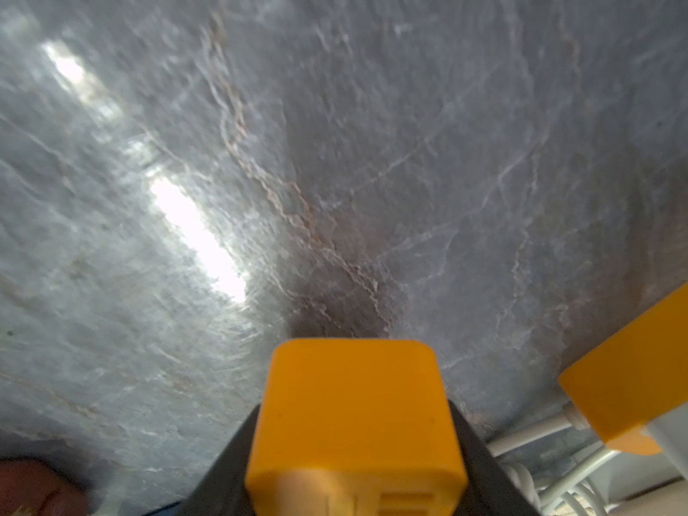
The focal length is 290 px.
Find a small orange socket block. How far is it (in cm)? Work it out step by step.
Pixel: (354, 410)
Edge pixels: (256, 427), (453, 427)
Size in the image = 453 − 256 = 197 px
Physical size ≈ 4.5 cm
Distance from the camera = focal length × physical size ÷ size in the image = 290 × 4.5 ÷ 197 = 6.6 cm
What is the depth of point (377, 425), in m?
0.07
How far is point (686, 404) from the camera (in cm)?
10.8
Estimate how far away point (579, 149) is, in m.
0.08
